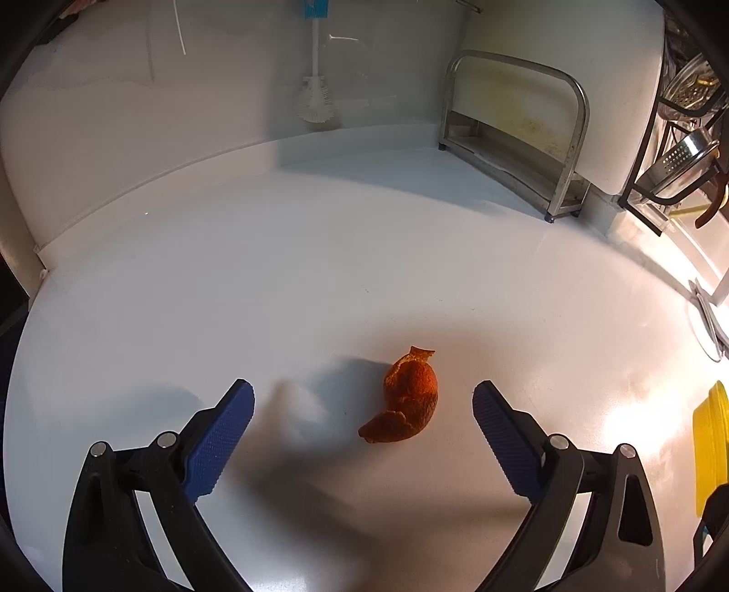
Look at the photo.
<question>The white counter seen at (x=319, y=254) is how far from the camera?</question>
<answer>20.6 centimeters</answer>
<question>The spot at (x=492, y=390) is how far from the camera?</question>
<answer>9.6 centimeters</answer>
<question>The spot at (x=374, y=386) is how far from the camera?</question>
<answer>14.0 centimeters</answer>
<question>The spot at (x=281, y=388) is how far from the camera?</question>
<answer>13.8 centimeters</answer>
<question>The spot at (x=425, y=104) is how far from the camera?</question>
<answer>32.4 centimeters</answer>
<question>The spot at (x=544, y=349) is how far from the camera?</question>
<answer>15.2 centimeters</answer>
